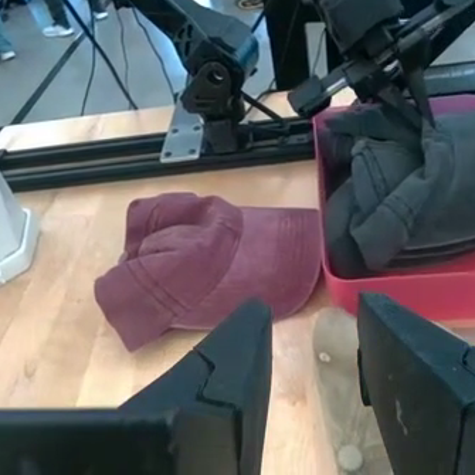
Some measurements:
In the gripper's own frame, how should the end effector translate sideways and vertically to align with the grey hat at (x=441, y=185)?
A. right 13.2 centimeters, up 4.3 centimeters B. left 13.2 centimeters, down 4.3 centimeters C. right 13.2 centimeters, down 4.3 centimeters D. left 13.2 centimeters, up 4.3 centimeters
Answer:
C
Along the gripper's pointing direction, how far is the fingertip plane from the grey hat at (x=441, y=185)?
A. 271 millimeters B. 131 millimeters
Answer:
A
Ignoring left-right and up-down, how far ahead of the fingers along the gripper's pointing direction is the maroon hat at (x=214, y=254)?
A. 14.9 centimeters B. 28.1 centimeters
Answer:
B
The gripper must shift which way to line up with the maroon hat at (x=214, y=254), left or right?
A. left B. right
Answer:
A
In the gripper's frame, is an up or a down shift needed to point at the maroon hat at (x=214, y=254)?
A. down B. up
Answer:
A
